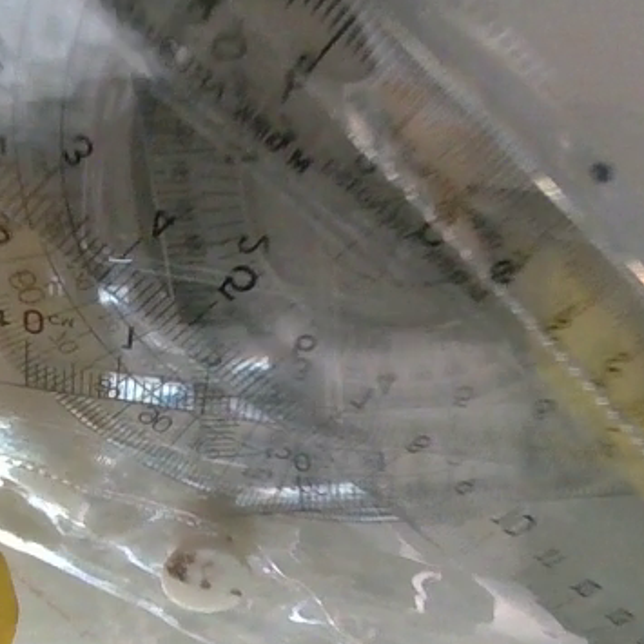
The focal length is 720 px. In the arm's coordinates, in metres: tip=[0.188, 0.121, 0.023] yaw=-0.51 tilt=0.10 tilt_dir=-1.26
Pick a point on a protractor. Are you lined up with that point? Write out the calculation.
Protractor: pixel (329, 336)
Where the gripper would land: (364, 535)
Error right in the image: about -0.005 m
Error up in the image: about 0.034 m
Image right, in the arm's axes = (cos(yaw), sin(yaw)) = (cos(-0.51), sin(-0.51)) = (0.873, -0.488)
Image up, in the arm's axes = (-sin(yaw), cos(yaw)) = (0.488, 0.873)
Move = error right * image right + error up * image up = -0.005 * (0.873, -0.488) + 0.034 * (0.488, 0.873) = (0.012, 0.032) m
New position = tip + move = (0.188, 0.121) + (0.012, 0.032) = (0.200, 0.153) m
Distance to move = sqrt(0.012^2 + 0.032^2) = 0.034 m
Lined up (within 0.02 m)? 0.034 >= 0.02, so no
